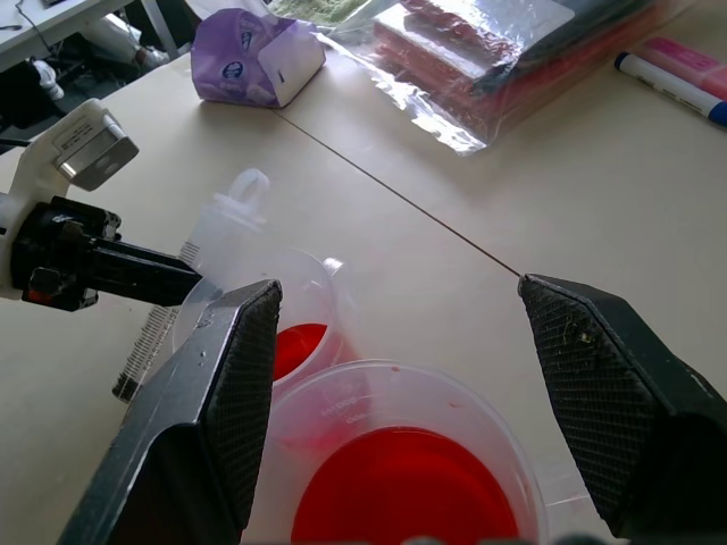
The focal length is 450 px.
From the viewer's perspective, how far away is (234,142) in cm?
44.4

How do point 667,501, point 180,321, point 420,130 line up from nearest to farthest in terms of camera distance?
point 667,501
point 180,321
point 420,130

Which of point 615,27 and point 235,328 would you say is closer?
point 235,328

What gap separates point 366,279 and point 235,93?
28.2 cm

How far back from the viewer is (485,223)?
1.030 feet

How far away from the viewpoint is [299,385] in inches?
5.86

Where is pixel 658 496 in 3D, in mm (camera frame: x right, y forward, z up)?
(42, 62, -31)

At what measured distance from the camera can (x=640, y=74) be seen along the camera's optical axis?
36.1 centimetres

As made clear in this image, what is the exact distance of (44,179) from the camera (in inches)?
9.16

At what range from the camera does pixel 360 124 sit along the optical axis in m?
0.42

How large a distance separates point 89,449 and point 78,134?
0.18 m

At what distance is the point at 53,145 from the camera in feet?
0.76

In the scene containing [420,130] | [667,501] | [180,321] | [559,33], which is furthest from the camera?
[420,130]

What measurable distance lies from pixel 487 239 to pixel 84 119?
247 mm

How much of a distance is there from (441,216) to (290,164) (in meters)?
0.15

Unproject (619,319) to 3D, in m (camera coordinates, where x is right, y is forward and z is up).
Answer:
(0.042, 0.072, -0.007)

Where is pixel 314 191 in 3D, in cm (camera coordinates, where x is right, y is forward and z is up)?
(-3.5, 37.6, 6.9)

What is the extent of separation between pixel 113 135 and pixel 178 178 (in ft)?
0.64

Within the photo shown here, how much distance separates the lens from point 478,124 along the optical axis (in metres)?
0.35

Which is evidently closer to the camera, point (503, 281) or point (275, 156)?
point (503, 281)

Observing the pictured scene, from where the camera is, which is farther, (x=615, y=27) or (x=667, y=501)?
(x=615, y=27)

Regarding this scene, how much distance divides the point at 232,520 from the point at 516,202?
0.30 m

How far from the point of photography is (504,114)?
0.35 m
